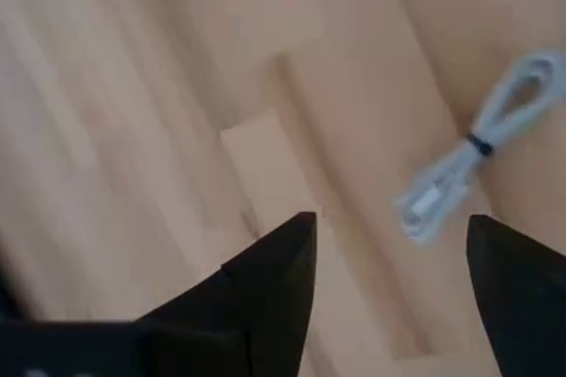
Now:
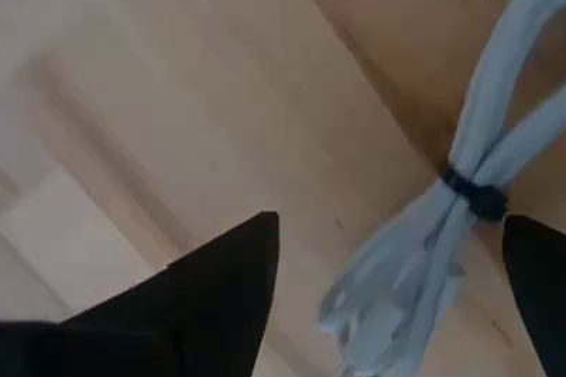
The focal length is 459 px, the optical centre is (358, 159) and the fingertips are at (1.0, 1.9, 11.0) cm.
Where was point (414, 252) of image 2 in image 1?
[446, 173]
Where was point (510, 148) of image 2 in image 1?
[500, 129]
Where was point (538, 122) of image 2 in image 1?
[514, 120]
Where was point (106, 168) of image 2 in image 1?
[296, 112]
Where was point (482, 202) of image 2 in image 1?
[484, 151]
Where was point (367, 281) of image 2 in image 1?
[423, 180]
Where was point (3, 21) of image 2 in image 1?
[267, 37]
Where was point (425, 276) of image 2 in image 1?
[451, 182]
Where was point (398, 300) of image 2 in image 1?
[437, 191]
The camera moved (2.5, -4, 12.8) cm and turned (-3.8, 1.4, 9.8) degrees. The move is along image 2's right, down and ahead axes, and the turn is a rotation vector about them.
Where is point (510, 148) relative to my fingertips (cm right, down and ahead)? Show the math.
In image 1: (500, 129)
Lens distortion: small
Without the rotation = (500, 129) rotated by (3.8, -1.4, -9.8) degrees = (479, 76)
Parallax in y = 76 − 148 = -72 px
Pixels from centre = 76 − 159 = -83 px
Depth = (focal length × move down − pixels from centre × move ahead) ÷ parallax = (459 × (-4) − (-83) × 12.8) ÷ (-72) = (-1836 − (-1062.4)) ÷ (-72) = -773.6 ÷ (-72) = 10.7 cm
Right of the camera = (x − centre x) × depth ÷ focal length = (510 − 358) × 10.7 ÷ 459 = 3.5 cm
Down from the camera = (y − centre y) × depth ÷ focal length = (148 − 159) × 10.7 ÷ 459 = -0.3 cm
From the fingertips = (right, down, depth) − fingertips = (3.5, -0.3, 10.7) − (1.0, 1.9, 11.0) = (2.5, -2.2, -0.3) cm
Between the fingers? no
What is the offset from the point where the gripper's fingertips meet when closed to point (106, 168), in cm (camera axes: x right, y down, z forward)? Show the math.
In image 1: (296, 112)
Lens distortion: small
Without the rotation = (296, 112) rotated by (3.8, -1.4, -9.8) degrees = (274, 93)
Parallax in x = 274 − 106 = 168 px
Pixels from centre = 274 − 358 = -84 px
Depth = (focal length × move right − pixels from centre × move ahead) ÷ parallax = (459 × 2.5 − (-84) × 12.8) ÷ 168 = (1147.5 − (-1075.2)) ÷ 168 = 2222.7 ÷ 168 = 13.2 cm
Right of the camera = (x − centre x) × depth ÷ focal length = (106 − 358) × 13.2 ÷ 459 = -7.2 cm
Down from the camera = (y − centre y) × depth ÷ focal length = (168 − 159) × 13.2 ÷ 459 = 0.3 cm
From the fingertips = (right, down, depth) − fingertips = (-7.2, 0.3, 13.2) − (1.0, 1.9, 11.0) = (-8.2, -1.6, 2.2) cm
Between the fingers? no
